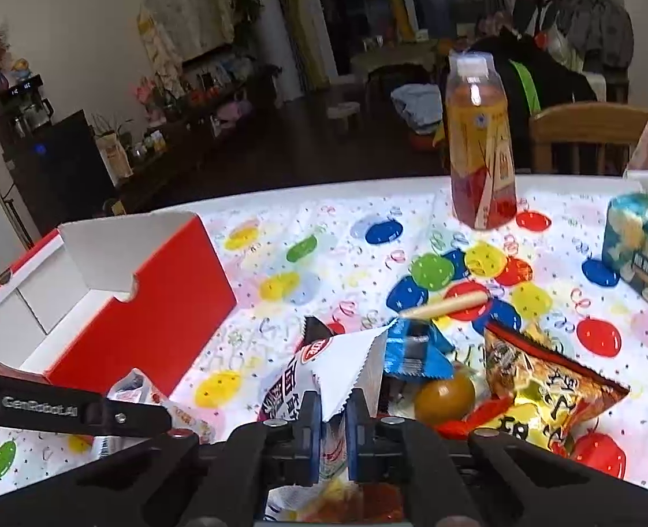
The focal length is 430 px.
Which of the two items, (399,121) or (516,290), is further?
(399,121)

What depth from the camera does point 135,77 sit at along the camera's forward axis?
9.538 ft

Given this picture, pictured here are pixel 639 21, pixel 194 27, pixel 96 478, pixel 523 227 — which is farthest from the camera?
pixel 194 27

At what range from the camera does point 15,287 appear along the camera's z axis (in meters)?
0.444

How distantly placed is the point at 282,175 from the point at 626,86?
2.052 m

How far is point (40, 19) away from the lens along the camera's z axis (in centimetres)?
200.2

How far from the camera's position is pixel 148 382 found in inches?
8.92

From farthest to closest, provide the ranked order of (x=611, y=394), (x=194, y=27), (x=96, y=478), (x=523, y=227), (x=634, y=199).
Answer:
(x=194, y=27)
(x=523, y=227)
(x=634, y=199)
(x=611, y=394)
(x=96, y=478)

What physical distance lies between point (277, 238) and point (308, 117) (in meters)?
3.529

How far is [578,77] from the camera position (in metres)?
1.445

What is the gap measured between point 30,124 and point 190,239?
241.0 centimetres

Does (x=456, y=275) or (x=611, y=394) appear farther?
(x=456, y=275)

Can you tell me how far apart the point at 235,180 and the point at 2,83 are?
1703 millimetres

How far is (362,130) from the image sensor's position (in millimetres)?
3089

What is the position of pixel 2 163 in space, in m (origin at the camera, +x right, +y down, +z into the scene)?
(-1.862, -0.624, 1.960)

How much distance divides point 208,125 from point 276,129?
2.065ft

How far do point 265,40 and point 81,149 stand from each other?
2.877 meters

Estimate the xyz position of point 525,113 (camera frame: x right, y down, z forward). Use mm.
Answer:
(831, -639, 1590)

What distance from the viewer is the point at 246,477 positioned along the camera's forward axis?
0.223 feet

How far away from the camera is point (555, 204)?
0.455m

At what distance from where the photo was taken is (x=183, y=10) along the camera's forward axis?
3217 mm

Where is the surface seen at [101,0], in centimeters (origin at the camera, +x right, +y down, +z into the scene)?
(-163.6, -198.2, 246.5)

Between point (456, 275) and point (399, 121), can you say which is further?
point (399, 121)
